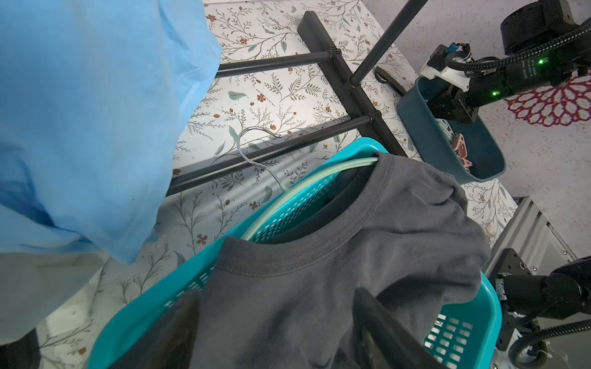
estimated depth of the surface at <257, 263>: 7 inches
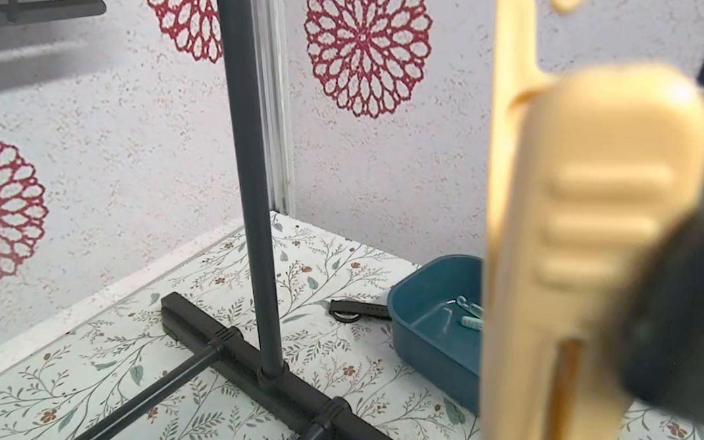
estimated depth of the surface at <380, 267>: 25 inches
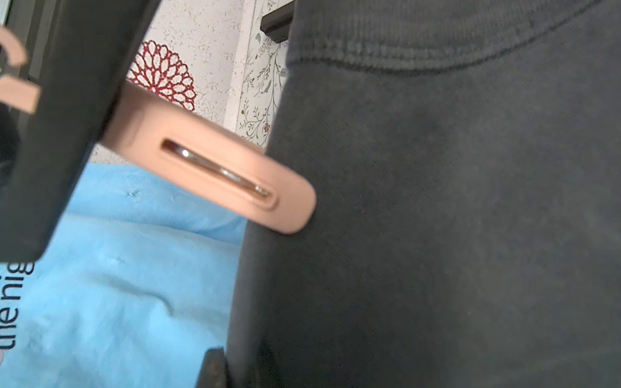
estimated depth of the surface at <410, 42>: 3 inches
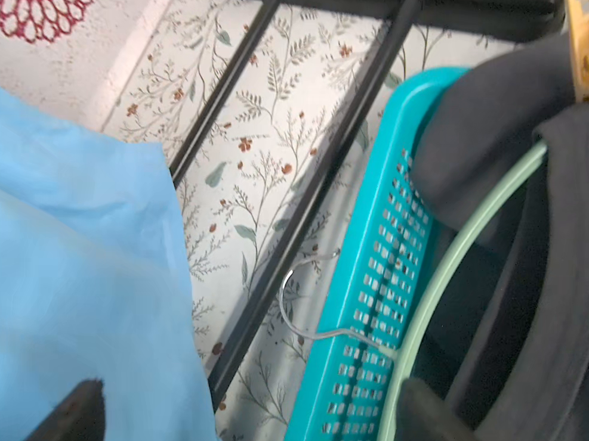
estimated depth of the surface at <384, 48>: 14 inches
